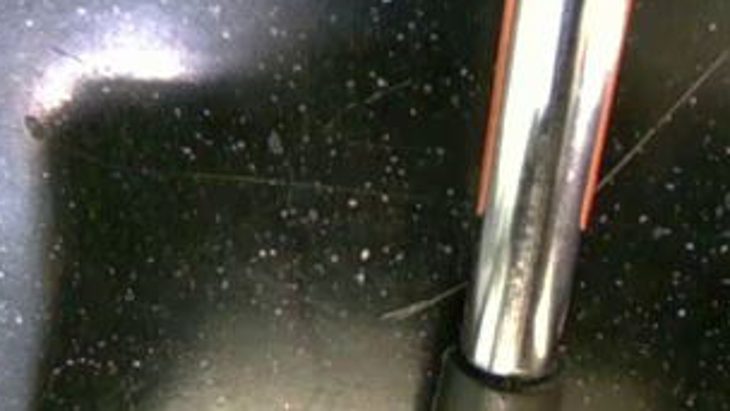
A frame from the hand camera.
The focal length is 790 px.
Prompt: does the camera sit more than 10cm from the chrome bar at <553, 87>
Reply YES or NO.
Response: NO.

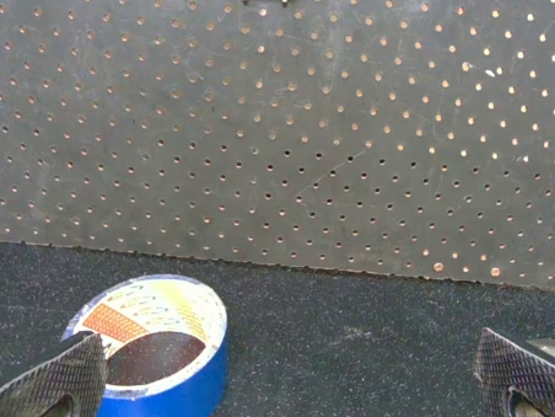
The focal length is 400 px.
Prompt: does the camera sit more than 13cm from the tape roll at <152, 346>
Reply YES or NO.
Response: YES.

